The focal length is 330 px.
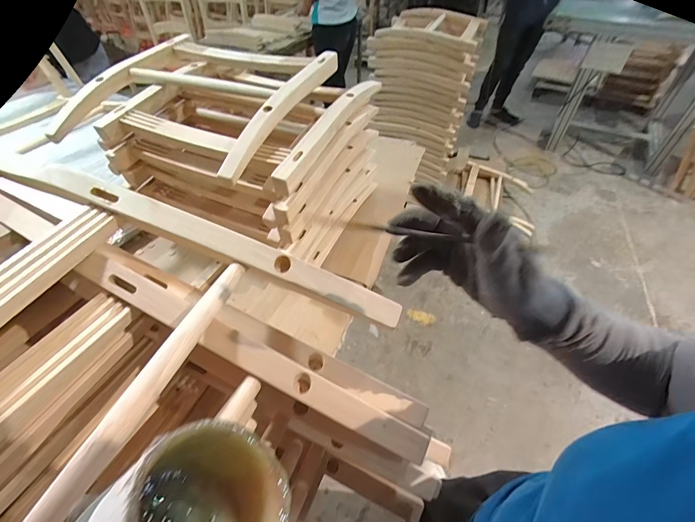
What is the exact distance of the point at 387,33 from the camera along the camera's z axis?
1793 millimetres

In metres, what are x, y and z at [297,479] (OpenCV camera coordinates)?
(-0.071, 0.309, 0.465)

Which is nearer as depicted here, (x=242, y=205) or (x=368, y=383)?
(x=368, y=383)

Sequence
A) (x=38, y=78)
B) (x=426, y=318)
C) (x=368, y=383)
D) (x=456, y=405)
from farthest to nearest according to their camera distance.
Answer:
1. (x=38, y=78)
2. (x=426, y=318)
3. (x=456, y=405)
4. (x=368, y=383)

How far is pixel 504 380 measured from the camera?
4.656 ft

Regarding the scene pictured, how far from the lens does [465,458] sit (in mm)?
1186

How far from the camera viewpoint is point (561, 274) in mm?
2002

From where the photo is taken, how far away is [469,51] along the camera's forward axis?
1.74m

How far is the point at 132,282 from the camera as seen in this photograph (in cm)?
37.8

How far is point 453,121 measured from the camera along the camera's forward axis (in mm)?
1949

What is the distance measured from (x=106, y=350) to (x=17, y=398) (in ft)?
0.27

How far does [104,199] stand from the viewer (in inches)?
15.82

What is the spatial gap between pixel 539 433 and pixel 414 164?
1.16m

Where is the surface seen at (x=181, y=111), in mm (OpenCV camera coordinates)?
(-431, -386, 850)

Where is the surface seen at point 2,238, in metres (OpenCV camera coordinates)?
(-0.492, -0.032, 0.467)

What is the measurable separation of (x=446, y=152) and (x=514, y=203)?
2.579 feet

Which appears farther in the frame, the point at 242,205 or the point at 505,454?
the point at 505,454

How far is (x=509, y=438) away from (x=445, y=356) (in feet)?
1.26

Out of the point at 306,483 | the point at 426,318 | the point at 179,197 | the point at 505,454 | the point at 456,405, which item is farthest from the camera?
the point at 426,318

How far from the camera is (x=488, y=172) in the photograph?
242.9 centimetres

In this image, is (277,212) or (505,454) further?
(505,454)

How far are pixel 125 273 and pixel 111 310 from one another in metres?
0.04

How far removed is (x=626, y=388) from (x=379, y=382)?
253 mm
